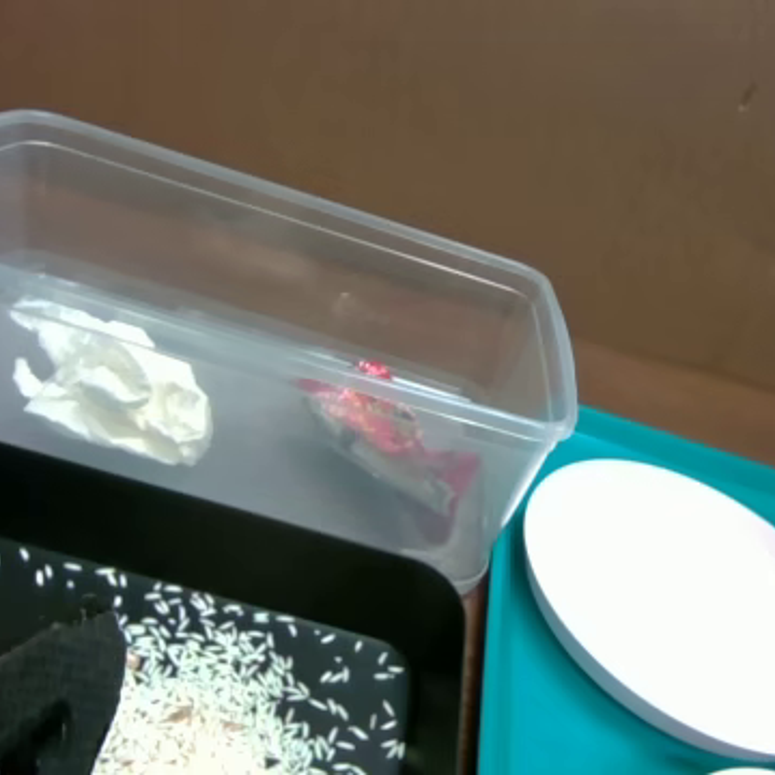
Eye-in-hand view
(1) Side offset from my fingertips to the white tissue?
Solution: left 5 in
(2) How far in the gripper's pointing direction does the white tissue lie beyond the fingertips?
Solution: 7 in
